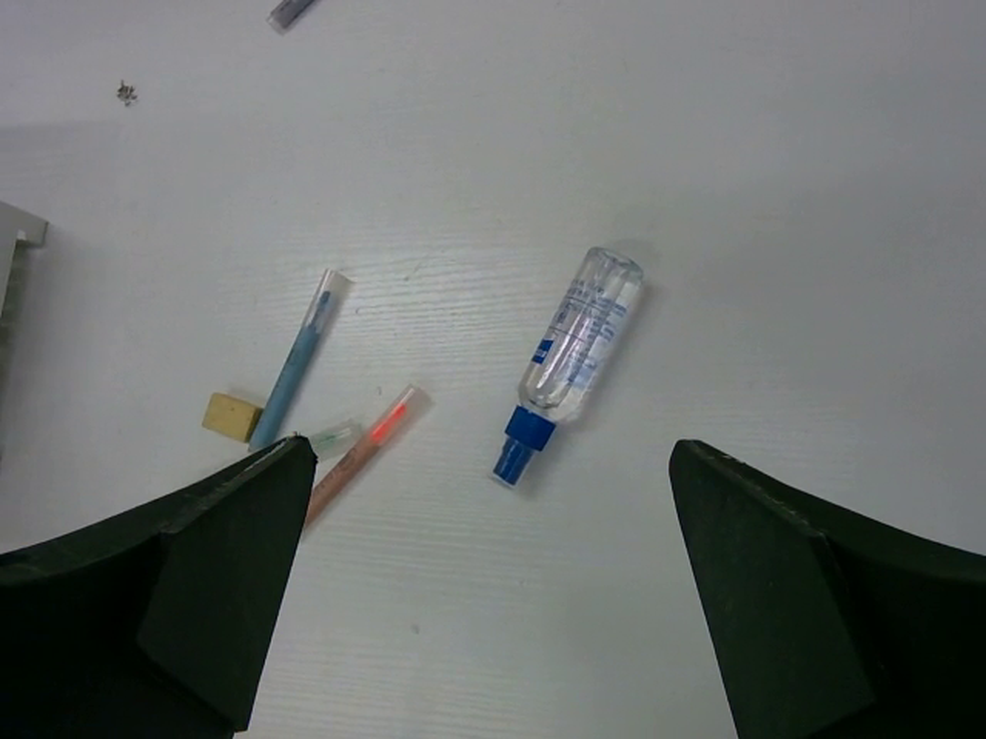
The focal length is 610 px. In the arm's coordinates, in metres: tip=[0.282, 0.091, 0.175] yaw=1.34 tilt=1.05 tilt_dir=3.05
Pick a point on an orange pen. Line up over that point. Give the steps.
Orange pen: pixel (412, 401)
Where the gripper would land: (571, 464)
Gap right in the image ≈ -0.089 m
Gap up in the image ≈ 0.036 m
Image right, in the arm's axes = (cos(yaw), sin(yaw)) = (cos(1.34), sin(1.34)) = (0.229, 0.973)
Image up, in the arm's axes = (-sin(yaw), cos(yaw)) = (-0.973, 0.229)
Move = gap right × image right + gap up × image up = -0.089 × (0.229, 0.973) + 0.036 × (-0.973, 0.229) = (-0.055, -0.078) m
New position = tip + move = (0.282, 0.091) + (-0.055, -0.078) = (0.227, 0.013) m
Distance to move = √((-0.055)² + (-0.078)²) = 0.095 m
Lined up before the move (within 0.02 m)? 0.095 ≥ 0.02, so no
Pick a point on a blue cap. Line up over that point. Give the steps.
Blue cap: pixel (529, 431)
Where the gripper would land: (571, 464)
Gap right in the image ≈ -0.018 m
Gap up in the image ≈ 0.015 m
Image right, in the arm's axes = (cos(yaw), sin(yaw)) = (cos(1.34), sin(1.34)) = (0.229, 0.973)
Image up, in the arm's axes = (-sin(yaw), cos(yaw)) = (-0.973, 0.229)
Move = gap right × image right + gap up × image up = -0.018 × (0.229, 0.973) + 0.015 × (-0.973, 0.229) = (-0.019, -0.014) m
New position = tip + move = (0.282, 0.091) + (-0.019, -0.014) = (0.263, 0.077) m
Distance to move = √((-0.019)² + (-0.014)²) = 0.024 m
Lined up before the move (within 0.02 m)? 0.024 ≥ 0.02, so no
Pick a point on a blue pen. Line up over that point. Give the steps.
Blue pen: pixel (333, 284)
Where the gripper would land: (571, 464)
Gap right in the image ≈ -0.141 m
Gap up in the image ≈ 0.109 m
Image right, in the arm's axes = (cos(yaw), sin(yaw)) = (cos(1.34), sin(1.34)) = (0.229, 0.973)
Image up, in the arm's axes = (-sin(yaw), cos(yaw)) = (-0.973, 0.229)
Move = gap right × image right + gap up × image up = -0.141 × (0.229, 0.973) + 0.109 × (-0.973, 0.229) = (-0.138, -0.112) m
New position = tip + move = (0.282, 0.091) + (-0.138, -0.112) = (0.144, -0.021) m
Distance to move = √((-0.138)² + (-0.112)²) = 0.178 m
Lined up before the move (within 0.02 m)? 0.178 ≥ 0.02, so no
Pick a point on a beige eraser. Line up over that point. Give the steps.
Beige eraser: pixel (231, 416)
Where the gripper would land: (571, 464)
Gap right in the image ≈ -0.200 m
Gap up in the image ≈ 0.028 m
Image right, in the arm's axes = (cos(yaw), sin(yaw)) = (cos(1.34), sin(1.34)) = (0.229, 0.973)
Image up, in the arm's axes = (-sin(yaw), cos(yaw)) = (-0.973, 0.229)
Move = gap right × image right + gap up × image up = -0.200 × (0.229, 0.973) + 0.028 × (-0.973, 0.229) = (-0.073, -0.188) m
New position = tip + move = (0.282, 0.091) + (-0.073, -0.188) = (0.209, -0.097) m
Distance to move = √((-0.073)² + (-0.188)²) = 0.202 m
Lined up before the move (within 0.02 m)? 0.202 ≥ 0.02, so no
